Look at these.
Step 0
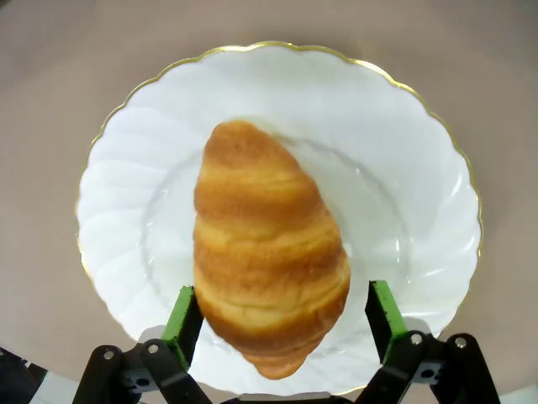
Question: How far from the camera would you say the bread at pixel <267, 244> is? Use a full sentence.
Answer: The distance between the lens and the bread at pixel <267, 244> is 107 millimeters.

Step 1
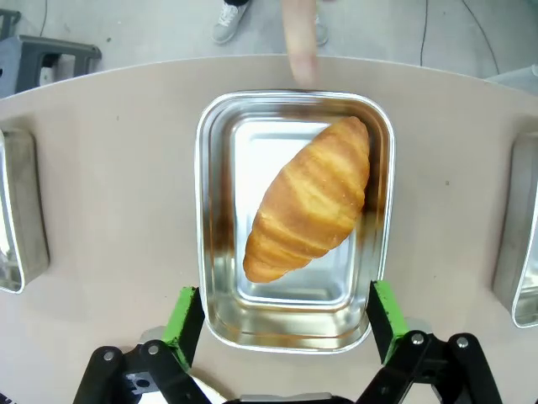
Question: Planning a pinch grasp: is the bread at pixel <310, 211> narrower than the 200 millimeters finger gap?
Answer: yes

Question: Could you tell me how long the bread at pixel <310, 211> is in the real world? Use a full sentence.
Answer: The object referred to as the bread at pixel <310, 211> is roughly 131 millimeters long.

